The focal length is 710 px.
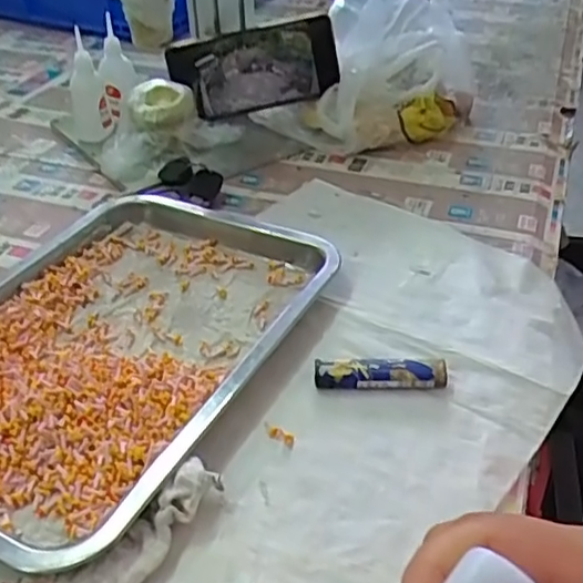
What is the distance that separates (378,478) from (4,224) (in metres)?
0.39

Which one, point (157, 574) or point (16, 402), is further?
point (16, 402)

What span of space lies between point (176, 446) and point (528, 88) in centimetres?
62.2

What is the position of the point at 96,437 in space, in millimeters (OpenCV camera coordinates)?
(-107, 80, 390)

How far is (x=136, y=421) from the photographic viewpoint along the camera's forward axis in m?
0.40

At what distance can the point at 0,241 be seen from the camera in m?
0.58

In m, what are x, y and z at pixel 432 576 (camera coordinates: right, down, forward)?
(0.042, 0.084, 0.206)

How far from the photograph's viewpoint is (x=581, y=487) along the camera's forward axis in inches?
23.33

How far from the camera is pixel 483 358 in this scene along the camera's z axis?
0.45m

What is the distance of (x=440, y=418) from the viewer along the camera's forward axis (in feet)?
1.36

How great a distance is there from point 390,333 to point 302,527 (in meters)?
0.16

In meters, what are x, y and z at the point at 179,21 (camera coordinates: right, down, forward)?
(-0.120, -0.288, 0.769)

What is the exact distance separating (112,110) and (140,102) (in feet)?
0.23

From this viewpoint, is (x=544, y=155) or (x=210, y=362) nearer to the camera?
(x=210, y=362)

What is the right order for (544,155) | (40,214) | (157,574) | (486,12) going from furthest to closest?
1. (486,12)
2. (544,155)
3. (40,214)
4. (157,574)

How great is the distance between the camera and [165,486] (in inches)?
14.03

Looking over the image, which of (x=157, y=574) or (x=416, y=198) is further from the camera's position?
(x=416, y=198)

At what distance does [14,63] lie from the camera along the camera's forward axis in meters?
0.91

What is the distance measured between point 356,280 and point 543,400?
16.3cm

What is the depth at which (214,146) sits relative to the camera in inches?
26.46

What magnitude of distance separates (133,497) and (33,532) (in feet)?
0.17

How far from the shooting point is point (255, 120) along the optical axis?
0.73 meters

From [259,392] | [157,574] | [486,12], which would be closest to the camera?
[157,574]
